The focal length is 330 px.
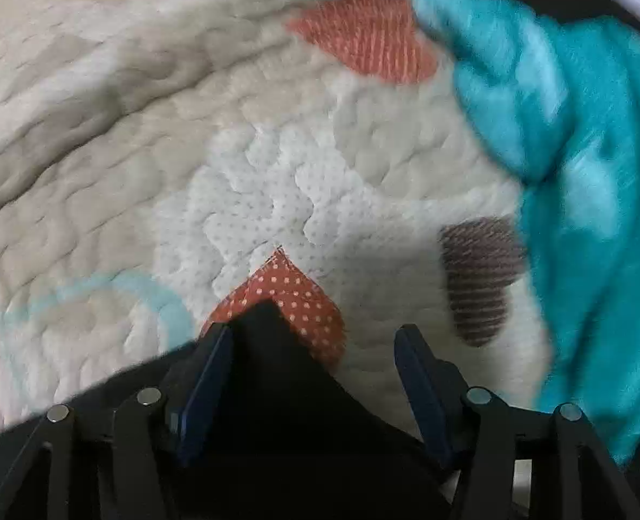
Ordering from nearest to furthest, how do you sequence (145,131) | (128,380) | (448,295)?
(128,380) → (145,131) → (448,295)

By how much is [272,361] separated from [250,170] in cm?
8.2

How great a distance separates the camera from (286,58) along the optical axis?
5.87 inches

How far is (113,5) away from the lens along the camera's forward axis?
0.124 metres

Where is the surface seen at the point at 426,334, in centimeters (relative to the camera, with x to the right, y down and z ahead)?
(5.1, 3.6, 15.2)

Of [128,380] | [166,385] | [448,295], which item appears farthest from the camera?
[448,295]

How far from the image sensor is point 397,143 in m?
0.163

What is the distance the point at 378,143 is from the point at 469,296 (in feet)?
0.305

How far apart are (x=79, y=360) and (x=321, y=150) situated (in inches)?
5.74

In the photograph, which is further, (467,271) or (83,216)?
(467,271)

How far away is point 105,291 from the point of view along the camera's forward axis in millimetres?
117

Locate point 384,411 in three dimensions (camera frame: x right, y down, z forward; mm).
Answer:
(30, 70, 140)

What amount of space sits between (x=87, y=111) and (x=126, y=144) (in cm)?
2.7

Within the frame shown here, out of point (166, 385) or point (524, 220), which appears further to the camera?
point (524, 220)

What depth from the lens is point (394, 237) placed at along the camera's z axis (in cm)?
15.5

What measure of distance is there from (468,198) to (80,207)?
19.6cm

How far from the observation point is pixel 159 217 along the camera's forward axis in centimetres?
12.8

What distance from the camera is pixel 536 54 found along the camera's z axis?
0.129 m

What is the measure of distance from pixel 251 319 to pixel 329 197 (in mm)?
64

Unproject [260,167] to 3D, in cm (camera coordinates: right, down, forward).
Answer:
(-2.7, -4.1, 14.2)

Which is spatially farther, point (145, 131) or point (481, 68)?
point (481, 68)

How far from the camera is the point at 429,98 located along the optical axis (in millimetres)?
172

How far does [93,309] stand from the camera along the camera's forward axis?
0.374ft
